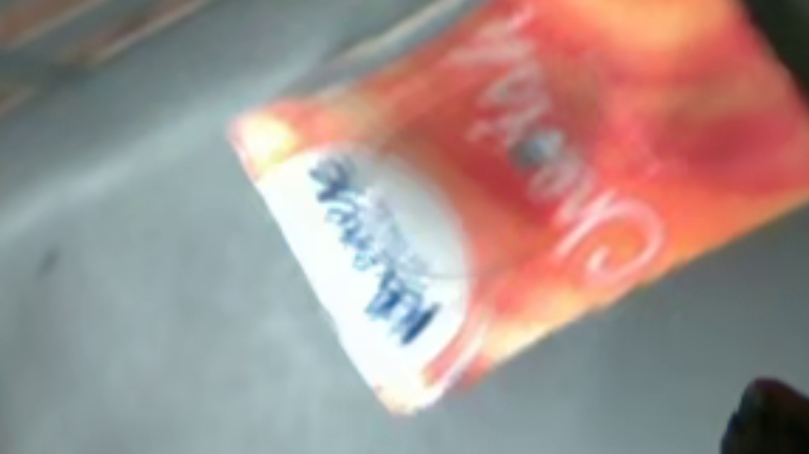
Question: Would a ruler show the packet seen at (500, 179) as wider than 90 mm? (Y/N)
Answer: N

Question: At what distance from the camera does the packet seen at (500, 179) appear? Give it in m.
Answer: 0.131 m

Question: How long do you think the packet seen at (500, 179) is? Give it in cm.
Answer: 7.2 cm

